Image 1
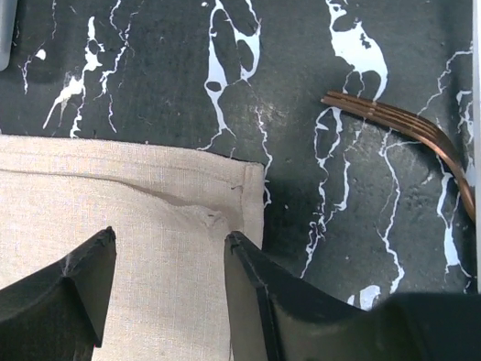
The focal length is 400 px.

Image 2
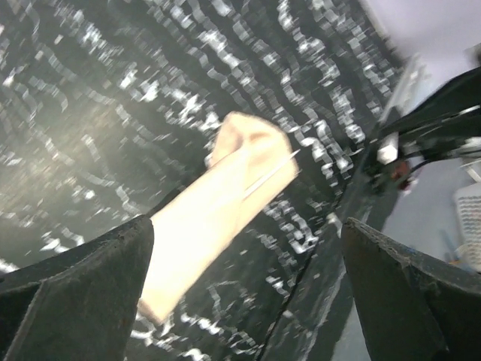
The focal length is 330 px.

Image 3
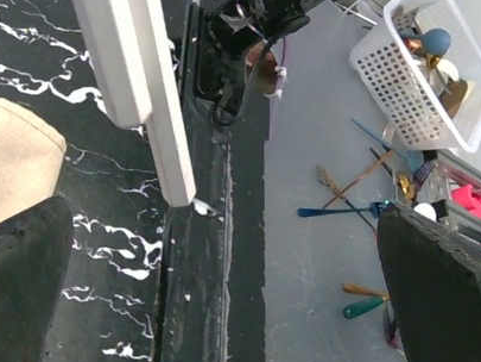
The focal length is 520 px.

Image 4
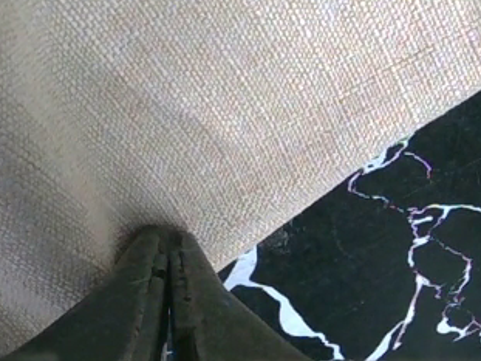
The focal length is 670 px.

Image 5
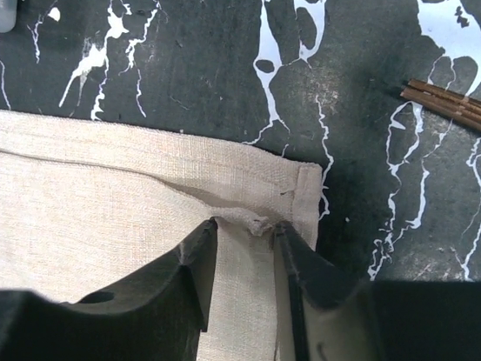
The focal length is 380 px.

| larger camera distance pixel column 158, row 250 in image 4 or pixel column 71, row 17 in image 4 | pixel column 158, row 250 in image 4 |
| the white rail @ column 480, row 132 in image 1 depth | 157 millimeters |
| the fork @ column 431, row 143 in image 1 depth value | 155 millimeters |
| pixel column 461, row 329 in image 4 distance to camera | 230 millimeters |
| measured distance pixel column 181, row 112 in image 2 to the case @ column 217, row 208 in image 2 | 127 millimeters |
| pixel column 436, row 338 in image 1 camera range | 34 millimeters |
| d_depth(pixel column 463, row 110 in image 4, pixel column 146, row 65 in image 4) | 43 millimeters |
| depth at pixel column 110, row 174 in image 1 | 202 millimeters |
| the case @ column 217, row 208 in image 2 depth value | 371 millimeters |
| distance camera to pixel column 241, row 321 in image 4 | 92 millimeters |
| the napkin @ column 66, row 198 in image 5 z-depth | 185 millimeters |
